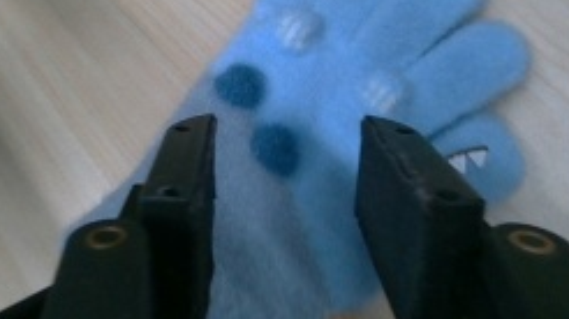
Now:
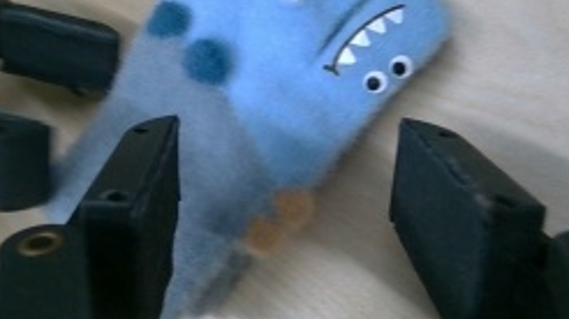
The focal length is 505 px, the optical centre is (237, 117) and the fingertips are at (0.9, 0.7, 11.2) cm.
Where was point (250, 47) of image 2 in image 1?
[325, 140]
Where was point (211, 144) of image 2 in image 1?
[266, 237]
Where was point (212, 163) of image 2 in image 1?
[266, 258]
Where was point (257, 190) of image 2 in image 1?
[314, 310]
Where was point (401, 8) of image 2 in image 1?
[484, 150]
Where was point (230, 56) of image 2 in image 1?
[303, 149]
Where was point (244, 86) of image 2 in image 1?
[311, 183]
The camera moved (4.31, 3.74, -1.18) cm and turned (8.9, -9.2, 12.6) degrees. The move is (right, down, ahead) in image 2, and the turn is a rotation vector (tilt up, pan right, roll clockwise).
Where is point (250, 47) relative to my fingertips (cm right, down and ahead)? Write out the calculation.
In image 1: (325, 140)
Lens distortion: small
Without the rotation = (325, 140) rotated by (-8.9, 9.2, -12.6) degrees = (426, 192)
Shift in x = 426 - 250 = 176 px
Pixels from centre = 426 - 237 = 189 px
Depth = (focal length × move right - pixels from centre × move ahead) / shift = (505 × 4.31 - 189 × (-1.18)) / 176 = (2176.55 - (-223.02)) / 176 = 2399.57 / 176 = 13.6 cm
Right of the camera = (x - centre x) × depth / focal length = (250 - 237) × 13.6 / 505 = 0.4 cm
Down from the camera = (y - centre y) × depth / focal length = (47 - 117) × 13.6 / 505 = -1.9 cm
Offset = (right, down, depth) - fingertips = (0.4, -1.9, 13.6) - (0.9, 0.7, 11.2) = (-0.5, -2.6, 2.4) cm
Is that point where the fingertips would close? no
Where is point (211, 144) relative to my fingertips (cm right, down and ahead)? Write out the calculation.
In image 1: (266, 237)
Lens distortion: small
Without the rotation = (266, 237) rotated by (-8.9, 9.2, -12.6) degrees = (389, 308)
Shift in x = 389 - 211 = 178 px
Pixels from centre = 389 - 237 = 152 px
Depth = (focal length × move right - pixels from centre × move ahead) / shift = (505 × 4.31 - 152 × (-1.18)) / 178 = (2176.55 - (-179.36)) / 178 = 2355.91 / 178 = 13.2 cm
Right of the camera = (x - centre x) × depth / focal length = (211 - 237) × 13.2 / 505 = -0.7 cm
Down from the camera = (y - centre y) × depth / focal length = (144 - 117) × 13.2 / 505 = 0.7 cm
Offset = (right, down, depth) - fingertips = (-0.7, 0.7, 13.2) - (0.9, 0.7, 11.2) = (-1.6, 0.0, 2.0) cm
Is that point where the fingertips would close? no
